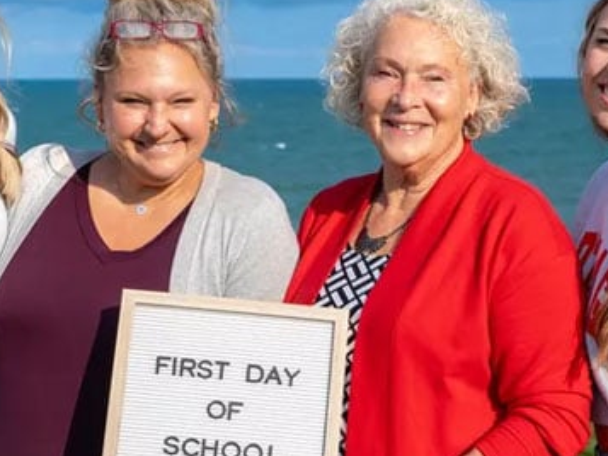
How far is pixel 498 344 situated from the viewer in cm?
390

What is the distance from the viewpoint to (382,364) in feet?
13.0

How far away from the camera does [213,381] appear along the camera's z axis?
13.0ft

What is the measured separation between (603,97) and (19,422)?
1.78 meters

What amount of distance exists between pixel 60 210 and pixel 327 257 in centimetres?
76

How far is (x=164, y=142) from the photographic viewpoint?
13.6 feet

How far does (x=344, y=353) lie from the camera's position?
3.91 meters

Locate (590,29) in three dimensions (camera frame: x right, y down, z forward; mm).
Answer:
(792, -549, 4267)

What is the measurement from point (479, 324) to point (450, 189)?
1.42 feet

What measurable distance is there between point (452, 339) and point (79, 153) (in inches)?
51.1

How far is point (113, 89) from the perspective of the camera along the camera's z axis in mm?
4162

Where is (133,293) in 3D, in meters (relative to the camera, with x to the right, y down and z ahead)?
(-0.43, 0.17, 3.93)

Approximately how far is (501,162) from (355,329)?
62571 millimetres

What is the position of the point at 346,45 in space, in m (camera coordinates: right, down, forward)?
(0.12, -0.52, 4.40)

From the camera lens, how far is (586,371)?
3954 mm

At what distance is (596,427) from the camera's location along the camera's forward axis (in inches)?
162

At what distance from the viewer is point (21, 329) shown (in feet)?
13.5

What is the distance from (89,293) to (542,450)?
49.4 inches
